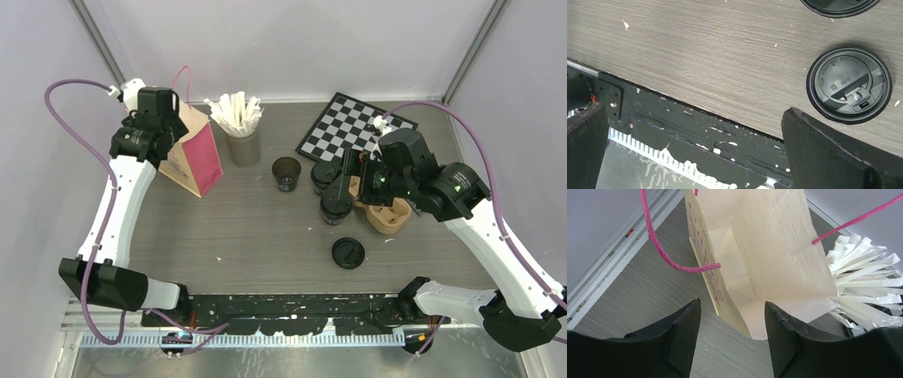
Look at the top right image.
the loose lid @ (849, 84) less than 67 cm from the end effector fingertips Yes
